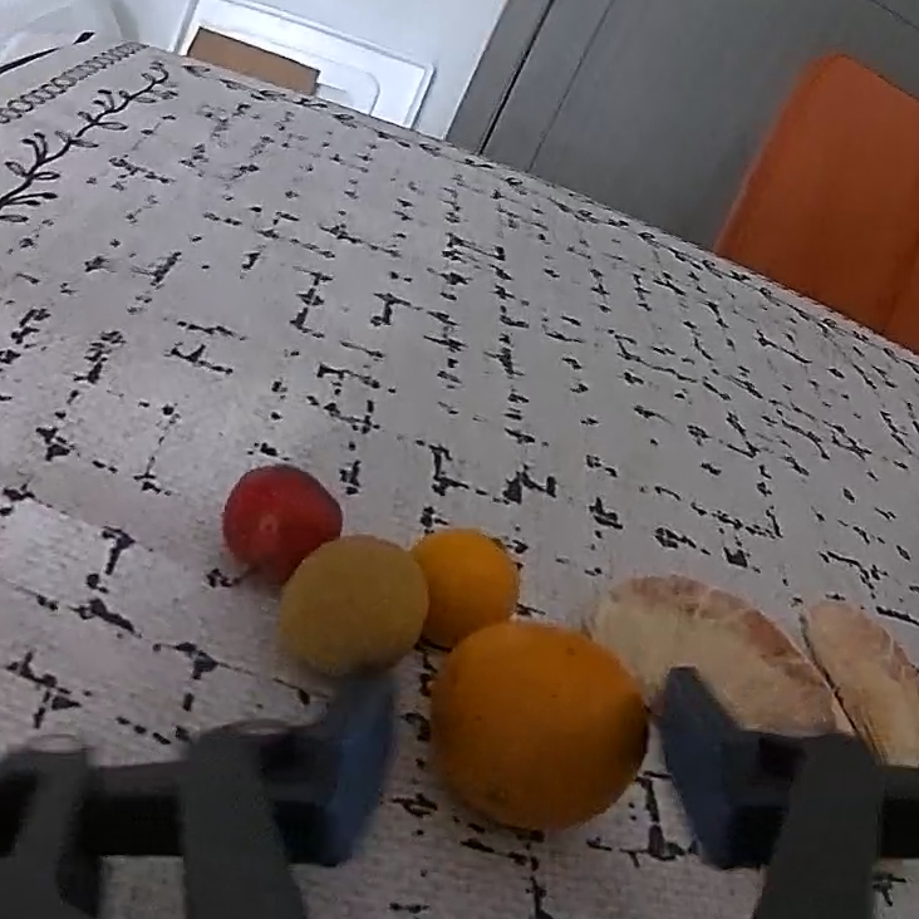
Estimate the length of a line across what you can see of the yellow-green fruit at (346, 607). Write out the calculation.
Real size ≈ 2.7 cm
Opposite edges: (279, 607), (428, 607)
Apparent size = 428 − 279 = 149 px
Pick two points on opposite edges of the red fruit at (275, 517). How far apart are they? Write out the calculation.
Real size ≈ 2.3 cm
Opposite edges: (229, 557), (319, 482)
Apparent size = √((319 − 229)² + (557 − 482)²) = 117 px
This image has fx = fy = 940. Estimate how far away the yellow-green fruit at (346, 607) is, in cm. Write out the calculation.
Depth = focal length × real size ÷ apparent size = 940 × 2.7 ÷ 149 = 17.0 cm
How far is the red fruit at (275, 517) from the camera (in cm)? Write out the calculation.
Depth = focal length × real size ÷ apparent size = 940 × 2.3 ÷ 117 = 18.5 cm
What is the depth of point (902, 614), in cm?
28.3
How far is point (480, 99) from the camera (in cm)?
159.9
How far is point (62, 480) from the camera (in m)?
0.17
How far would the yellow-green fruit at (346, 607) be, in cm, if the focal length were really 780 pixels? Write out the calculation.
Depth = focal length × real size ÷ apparent size = 780 × 2.7 ÷ 149 = 14.1 cm
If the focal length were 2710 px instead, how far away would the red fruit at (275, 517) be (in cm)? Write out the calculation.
Depth = focal length × real size ÷ apparent size = 2710 × 2.3 ÷ 117 = 53.3 cm
